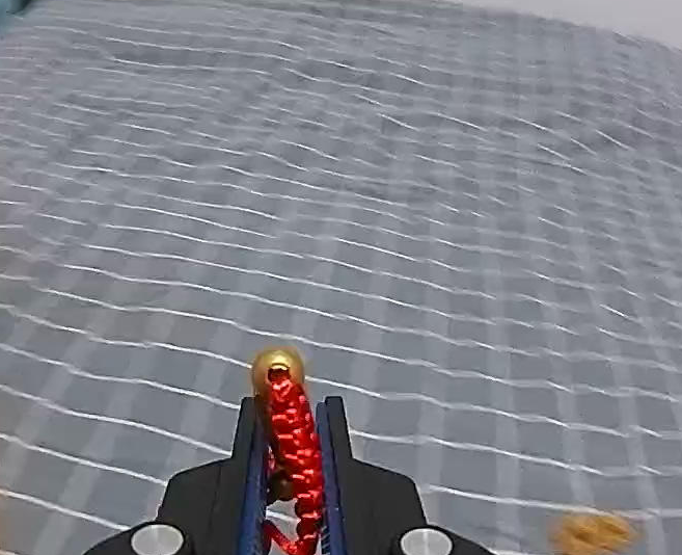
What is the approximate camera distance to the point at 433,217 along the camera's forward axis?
63.3 centimetres

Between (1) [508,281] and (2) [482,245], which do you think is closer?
(1) [508,281]

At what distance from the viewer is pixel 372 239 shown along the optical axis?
586 mm

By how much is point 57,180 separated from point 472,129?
1.698ft

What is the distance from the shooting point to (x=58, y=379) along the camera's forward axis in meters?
0.392

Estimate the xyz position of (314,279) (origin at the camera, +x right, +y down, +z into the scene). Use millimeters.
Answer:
(-22, 1, 521)

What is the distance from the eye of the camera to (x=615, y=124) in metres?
0.849

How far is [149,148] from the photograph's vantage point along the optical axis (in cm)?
69.7

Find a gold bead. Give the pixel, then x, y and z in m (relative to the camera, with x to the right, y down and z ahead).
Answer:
(277, 370), at (-0.011, 0.016, 0.111)

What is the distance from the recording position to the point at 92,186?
616 millimetres

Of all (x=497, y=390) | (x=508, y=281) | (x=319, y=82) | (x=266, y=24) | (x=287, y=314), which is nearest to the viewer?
(x=497, y=390)

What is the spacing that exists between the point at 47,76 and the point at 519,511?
0.840 metres

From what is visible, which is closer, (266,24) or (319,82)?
(319,82)

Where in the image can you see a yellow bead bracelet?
[592,532]

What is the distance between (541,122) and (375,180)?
1.009 feet

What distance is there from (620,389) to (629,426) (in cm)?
3.7

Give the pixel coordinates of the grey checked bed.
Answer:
(490, 228)

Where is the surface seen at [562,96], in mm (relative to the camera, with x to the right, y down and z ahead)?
(330, -265, 882)

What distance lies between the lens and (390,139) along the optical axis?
77.0cm

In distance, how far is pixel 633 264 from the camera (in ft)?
1.976
